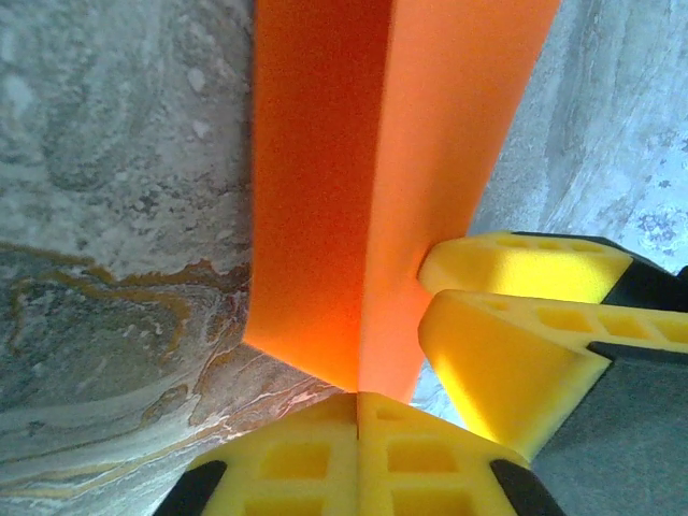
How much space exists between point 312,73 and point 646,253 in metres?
0.692

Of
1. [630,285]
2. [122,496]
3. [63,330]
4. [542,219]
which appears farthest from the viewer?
[542,219]

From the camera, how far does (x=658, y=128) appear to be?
0.390 meters

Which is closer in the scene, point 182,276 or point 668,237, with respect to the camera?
point 182,276

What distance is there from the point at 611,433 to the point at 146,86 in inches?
3.86

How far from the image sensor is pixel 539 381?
82 mm

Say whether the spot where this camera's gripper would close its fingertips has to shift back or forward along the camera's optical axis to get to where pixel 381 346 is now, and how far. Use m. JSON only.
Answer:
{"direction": "forward", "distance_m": 0.037}

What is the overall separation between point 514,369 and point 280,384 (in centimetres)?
5.7

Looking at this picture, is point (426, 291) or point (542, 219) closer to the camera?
point (426, 291)

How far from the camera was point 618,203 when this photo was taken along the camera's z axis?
0.414 meters

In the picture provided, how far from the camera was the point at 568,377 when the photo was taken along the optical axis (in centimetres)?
7.8

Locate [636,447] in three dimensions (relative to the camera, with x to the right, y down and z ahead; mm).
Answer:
(55, 36, 80)

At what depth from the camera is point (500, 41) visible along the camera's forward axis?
109mm

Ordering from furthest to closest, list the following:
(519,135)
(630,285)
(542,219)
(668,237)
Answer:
(668,237) > (542,219) > (519,135) > (630,285)

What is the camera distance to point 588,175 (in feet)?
0.864

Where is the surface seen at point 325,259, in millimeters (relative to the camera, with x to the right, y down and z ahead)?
(-5, 0, 81)

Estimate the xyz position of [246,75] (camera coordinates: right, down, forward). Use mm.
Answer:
(-16, -28, 64)

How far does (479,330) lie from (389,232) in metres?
0.032

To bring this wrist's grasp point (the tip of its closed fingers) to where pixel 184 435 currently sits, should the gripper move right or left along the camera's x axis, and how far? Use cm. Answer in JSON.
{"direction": "left", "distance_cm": 3.7}

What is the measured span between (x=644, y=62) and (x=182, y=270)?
0.283 m

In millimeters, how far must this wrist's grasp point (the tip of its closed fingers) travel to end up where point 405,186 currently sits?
55

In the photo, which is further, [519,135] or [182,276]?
[519,135]

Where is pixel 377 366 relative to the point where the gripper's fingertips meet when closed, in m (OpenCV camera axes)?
(0.008, -0.001, 0.040)

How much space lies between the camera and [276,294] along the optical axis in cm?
8.3

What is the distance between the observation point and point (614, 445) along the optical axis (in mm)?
81

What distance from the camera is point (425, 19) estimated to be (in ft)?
0.267
